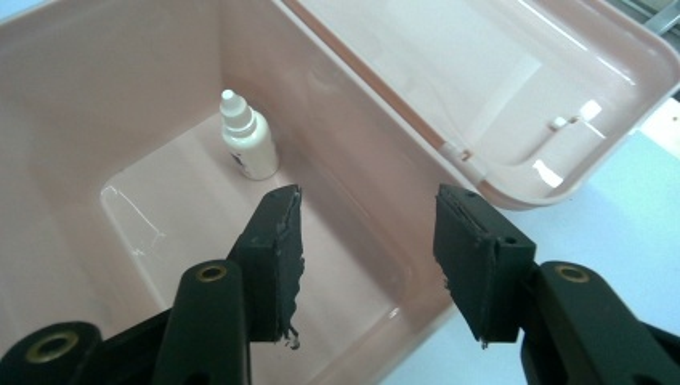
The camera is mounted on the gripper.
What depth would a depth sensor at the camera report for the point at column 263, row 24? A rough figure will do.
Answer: About 19 cm.
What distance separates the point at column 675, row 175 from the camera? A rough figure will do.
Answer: About 27 cm.
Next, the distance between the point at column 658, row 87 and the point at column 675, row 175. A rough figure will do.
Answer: About 13 cm.
